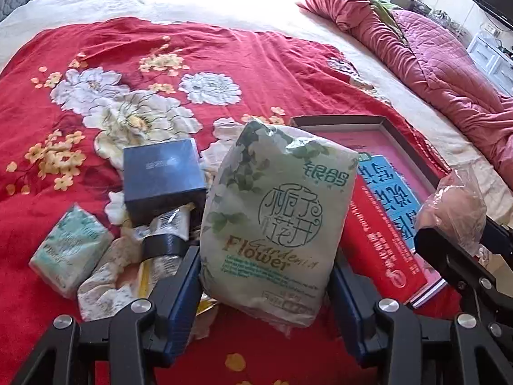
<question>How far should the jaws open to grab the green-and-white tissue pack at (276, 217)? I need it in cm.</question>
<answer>Looks like 5.5 cm.</answer>
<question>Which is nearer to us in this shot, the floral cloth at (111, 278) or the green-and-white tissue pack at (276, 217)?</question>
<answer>The green-and-white tissue pack is nearer the lens.</answer>
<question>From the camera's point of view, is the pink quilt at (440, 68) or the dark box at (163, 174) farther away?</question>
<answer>The pink quilt is the farther one.</answer>
